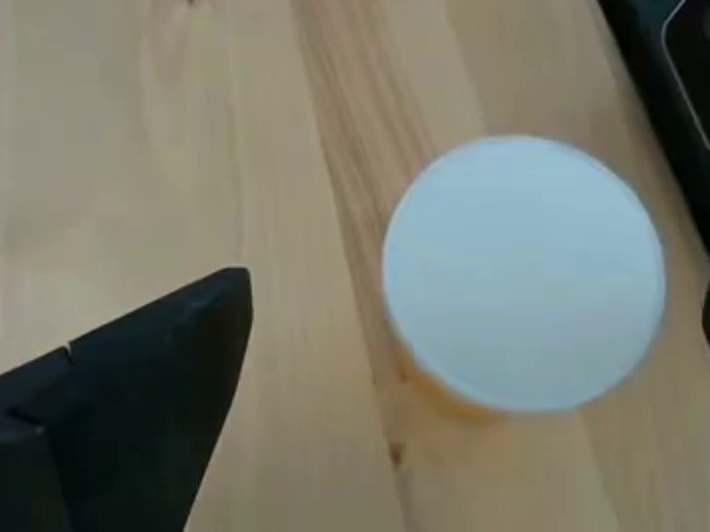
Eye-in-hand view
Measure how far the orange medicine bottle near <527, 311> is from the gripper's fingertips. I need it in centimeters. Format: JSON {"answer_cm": 0.8}
